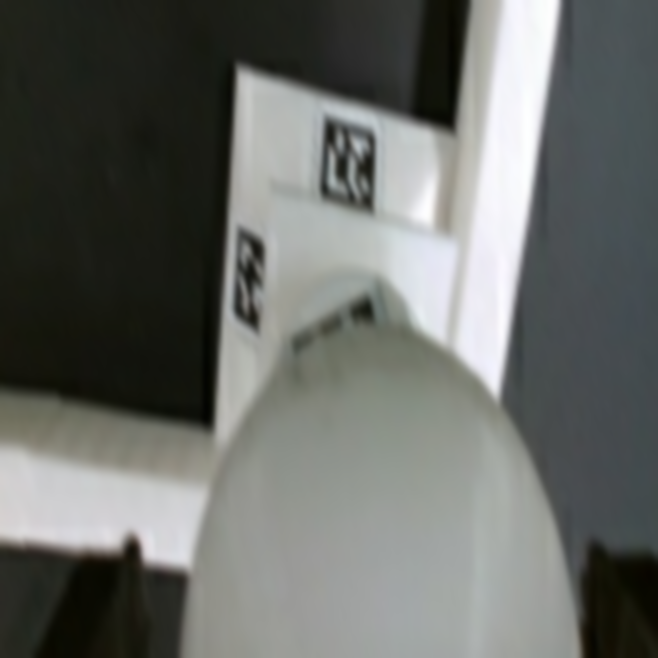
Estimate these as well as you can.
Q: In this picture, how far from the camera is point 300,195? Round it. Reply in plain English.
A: The range from the camera to point 300,195 is 5 in.
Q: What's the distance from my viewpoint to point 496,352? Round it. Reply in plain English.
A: The camera depth at point 496,352 is 7 in.
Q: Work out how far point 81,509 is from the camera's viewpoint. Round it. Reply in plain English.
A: The distance from the camera to point 81,509 is 7 in.
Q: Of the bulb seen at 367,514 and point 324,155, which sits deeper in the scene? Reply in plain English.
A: Of the two, the bulb seen at 367,514 and point 324,155, the farther is point 324,155.
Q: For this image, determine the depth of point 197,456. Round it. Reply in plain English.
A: Relative to the camera, point 197,456 sits at a depth of 8 in.
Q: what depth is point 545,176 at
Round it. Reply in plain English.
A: Relative to the camera, point 545,176 sits at a depth of 8 in.
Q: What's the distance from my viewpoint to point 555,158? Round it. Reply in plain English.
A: The distance from the camera to point 555,158 is 8 in.
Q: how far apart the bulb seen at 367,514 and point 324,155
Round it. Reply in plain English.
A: A string stretched from the bulb seen at 367,514 to point 324,155 would measure 5 in.
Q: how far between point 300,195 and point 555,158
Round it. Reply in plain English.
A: Measured in 3D, the distance from point 300,195 to point 555,158 is 5 in.
